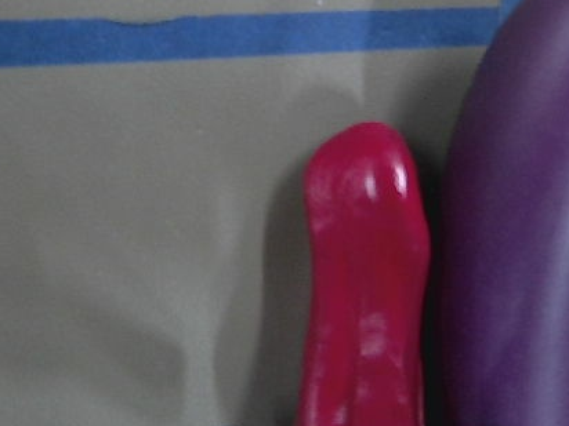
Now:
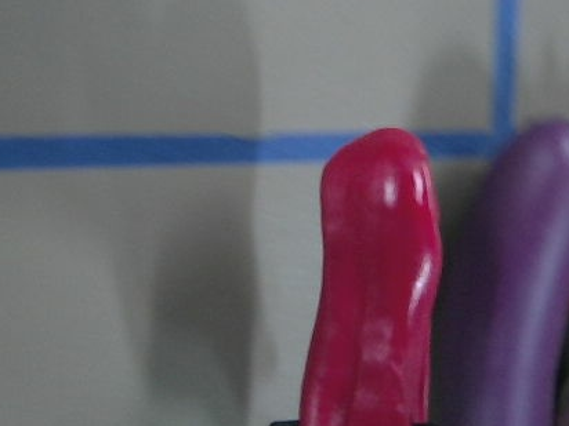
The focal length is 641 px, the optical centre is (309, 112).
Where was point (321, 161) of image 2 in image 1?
[258, 56]
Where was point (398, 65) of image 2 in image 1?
out of view
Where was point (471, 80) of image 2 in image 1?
out of view
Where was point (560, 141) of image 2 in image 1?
out of view
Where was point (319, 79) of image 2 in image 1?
out of view
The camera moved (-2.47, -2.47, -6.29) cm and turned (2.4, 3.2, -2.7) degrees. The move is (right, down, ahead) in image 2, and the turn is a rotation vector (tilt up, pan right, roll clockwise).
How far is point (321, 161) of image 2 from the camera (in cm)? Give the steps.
In image 1: (258, 56)
Lens distortion: small
Corrected for the turn = (258, 56) rotated by (-2.4, -3.2, 2.7) degrees = (224, 80)
Shift in x = 224 - 321 = -97 px
Pixels from centre = 224 - 309 = -85 px
Depth = (focal length * move right - pixels from centre * move ahead) / shift = (641 * (-2.47) - (-85) * (-6.29)) / (-97) = (-1583.27 - 534.65) / (-97) = -2117.92 / (-97) = 21.8 cm
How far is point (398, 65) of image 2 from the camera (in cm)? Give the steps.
In image 1: out of view, so can't triangulate
Depth: about 22.1 cm
